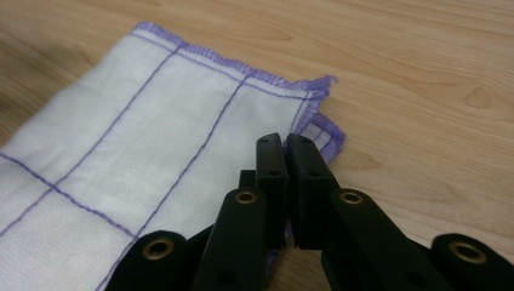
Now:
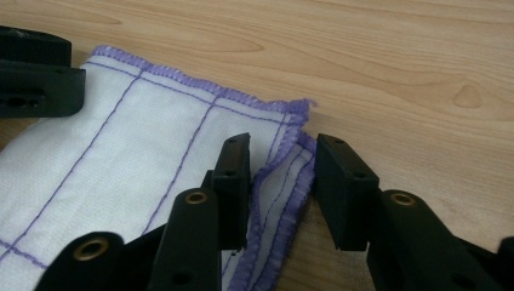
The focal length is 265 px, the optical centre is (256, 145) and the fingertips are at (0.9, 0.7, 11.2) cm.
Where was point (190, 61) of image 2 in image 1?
[223, 43]
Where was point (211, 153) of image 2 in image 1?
[240, 122]
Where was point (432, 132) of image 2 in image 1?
[442, 126]
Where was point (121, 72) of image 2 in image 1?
[160, 46]
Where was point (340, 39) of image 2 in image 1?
[363, 37]
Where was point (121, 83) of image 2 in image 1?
[159, 55]
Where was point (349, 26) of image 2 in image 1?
[373, 26]
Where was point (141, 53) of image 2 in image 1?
[179, 32]
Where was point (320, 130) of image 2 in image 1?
[339, 114]
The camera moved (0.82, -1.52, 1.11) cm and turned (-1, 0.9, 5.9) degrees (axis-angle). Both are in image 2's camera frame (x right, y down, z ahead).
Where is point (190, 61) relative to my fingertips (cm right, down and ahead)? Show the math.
Match in image 1: (223, 43)
Lens distortion: small
With the camera's turn undone = (223, 43) rotated by (1, -0.9, -5.9) degrees = (208, 42)
Shift in y = 42 - 61 = -19 px
Pixels from centre = 42 - 145 = -103 px
Depth = (focal length * move down - pixels from centre * move ahead) / shift = (265 * (-1.52) - (-103) * 1.11) / (-19) = (-402.8 - (-114.33)) / (-19) = -288.47 / (-19) = 15.2 cm
Right of the camera = (x - centre x) * depth / focal length = (190 - 256) * 15.2 / 265 = -3.8 cm
Down from the camera = (y - centre y) * depth / focal length = (61 - 145) * 15.2 / 265 = -4.8 cm
Offset = (right, down, depth) - fingertips = (-3.8, -4.8, 15.2) - (0.9, 0.7, 11.2) = (-4.7, -5.5, 4.0) cm
If I closed now, would that point be between the fingertips? no
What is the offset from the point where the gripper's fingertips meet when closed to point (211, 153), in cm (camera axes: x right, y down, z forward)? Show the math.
Match in image 1: (240, 122)
Lens distortion: small
With the camera's turn undone = (240, 122) rotated by (1, -0.9, -5.9) degrees = (233, 119)
Shift in y = 119 - 153 = -34 px
Pixels from centre = 119 - 145 = -26 px
Depth = (focal length * move down - pixels from centre * move ahead) / shift = (265 * (-1.52) - (-26) * 1.11) / (-34) = (-402.8 - (-28.86)) / (-34) = -373.94 / (-34) = 11.0 cm
Right of the camera = (x - centre x) * depth / focal length = (211 - 256) * 11.0 / 265 = -1.9 cm
Down from the camera = (y - centre y) * depth / focal length = (153 - 145) * 11.0 / 265 = 0.3 cm
Offset = (right, down, depth) - fingertips = (-1.9, 0.3, 11.0) - (0.9, 0.7, 11.2) = (-2.8, -0.4, -0.2) cm
If I closed now, would that point be between the fingertips? maybe
